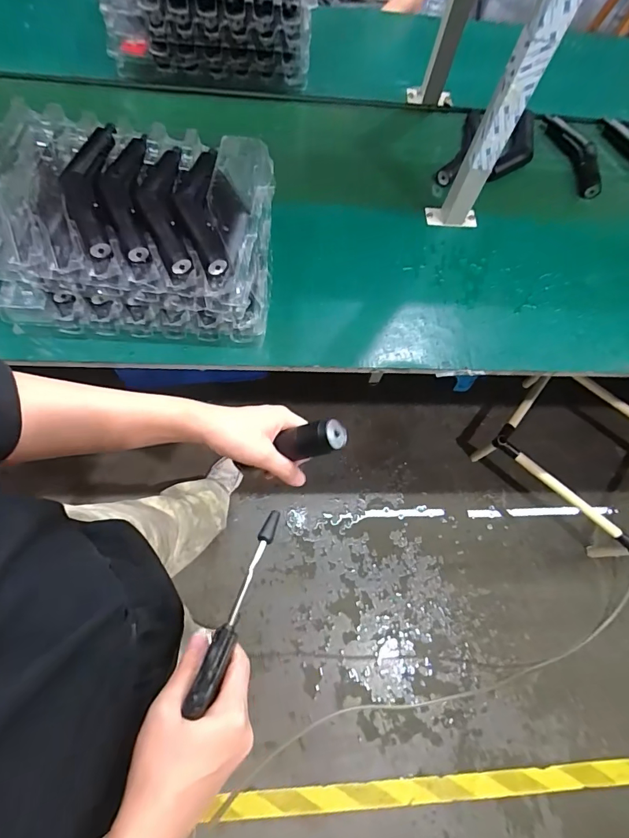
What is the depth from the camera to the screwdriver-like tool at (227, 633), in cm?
35.2
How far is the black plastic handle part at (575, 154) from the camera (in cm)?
91.3
